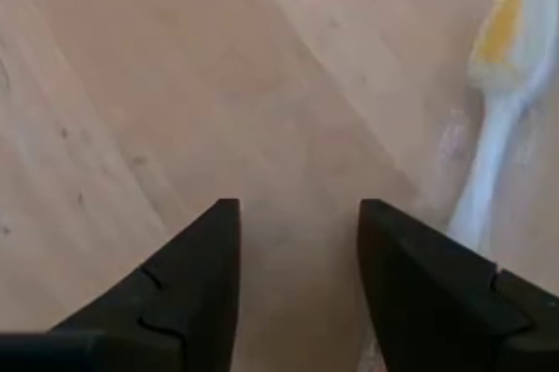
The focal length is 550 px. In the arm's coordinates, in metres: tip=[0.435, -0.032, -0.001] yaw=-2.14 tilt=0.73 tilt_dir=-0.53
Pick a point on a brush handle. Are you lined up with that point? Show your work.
Brush handle: at (468, 228)
Going straight down, the gripper lands at: (298, 219)
Error right in the picture ≈ 0.034 m
Error up in the picture ≈ -0.002 m
Picture right, in the arm's axes = (cos(yaw), sin(yaw)) = (cos(-2.14), sin(-2.14)) = (-0.539, -0.842)
Picture up, in the arm's axes = (-sin(yaw), cos(yaw)) = (0.842, -0.539)
Move = error right · picture right + error up · picture up = 0.034 · (-0.539, -0.842) + (-0.002) · (0.842, -0.539) = (-0.020, -0.028) m
New position = tip + move = (0.435, -0.032) + (-0.020, -0.028) = (0.415, -0.060) m
Length of the move = √((-0.020)² + (-0.028)²) = 0.034 m
Lined up (within 0.02 m)? 0.034 ≥ 0.02, so no
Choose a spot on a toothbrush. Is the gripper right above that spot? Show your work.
Toothbrush: at (517, 46)
Going straight down, the gripper lands at: (298, 219)
Error right in the picture ≈ 0.050 m
Error up in the picture ≈ 0.038 m
Picture right, in the arm's axes = (cos(yaw), sin(yaw)) = (cos(-2.14), sin(-2.14)) = (-0.539, -0.842)
Picture up, in the arm's axes = (-sin(yaw), cos(yaw)) = (0.842, -0.539)
Move = error right · picture right + error up · picture up = 0.050 · (-0.539, -0.842) + 0.038 · (0.842, -0.539) = (0.005, -0.063) m
New position = tip + move = (0.435, -0.032) + (0.005, -0.063) = (0.440, -0.095) m
Length of the move = √(0.005² + (-0.063)²) = 0.063 m
Lined up (within 0.02 m)? 0.063 ≥ 0.02, so no
